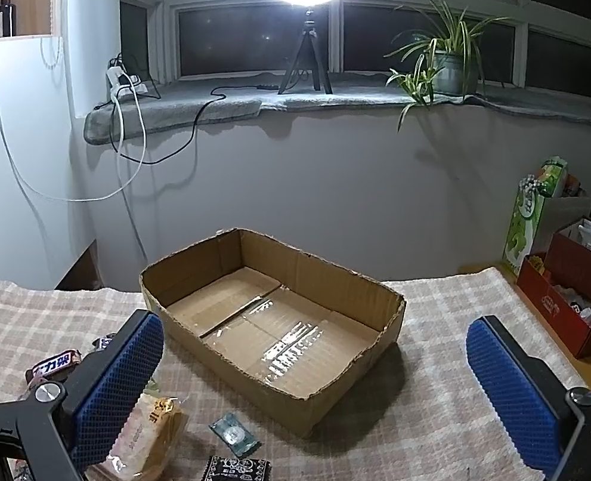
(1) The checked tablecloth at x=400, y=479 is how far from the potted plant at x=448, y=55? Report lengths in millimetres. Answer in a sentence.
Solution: I get 735mm.
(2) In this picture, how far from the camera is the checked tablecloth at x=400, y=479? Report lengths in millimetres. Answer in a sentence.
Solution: The depth is 235mm.
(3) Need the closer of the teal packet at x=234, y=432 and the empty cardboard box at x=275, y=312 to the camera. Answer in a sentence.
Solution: It's the teal packet.
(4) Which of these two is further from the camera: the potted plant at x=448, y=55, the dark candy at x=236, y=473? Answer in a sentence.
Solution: The potted plant is the more distant one.
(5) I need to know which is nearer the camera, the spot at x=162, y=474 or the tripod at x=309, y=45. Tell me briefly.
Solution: Closer: the spot at x=162, y=474
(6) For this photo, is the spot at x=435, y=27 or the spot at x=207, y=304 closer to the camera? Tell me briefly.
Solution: Going with the spot at x=207, y=304.
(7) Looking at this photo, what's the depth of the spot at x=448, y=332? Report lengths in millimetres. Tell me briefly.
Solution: Looks like 382mm.
